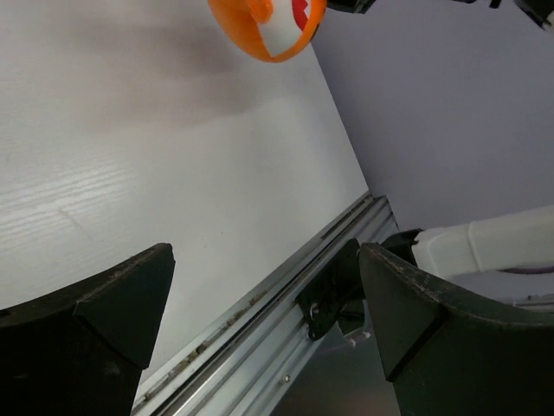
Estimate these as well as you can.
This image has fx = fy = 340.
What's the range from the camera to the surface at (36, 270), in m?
0.252 metres
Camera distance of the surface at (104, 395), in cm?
9.2 centimetres
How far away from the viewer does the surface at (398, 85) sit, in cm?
67.7 centimetres
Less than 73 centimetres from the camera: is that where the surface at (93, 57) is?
yes
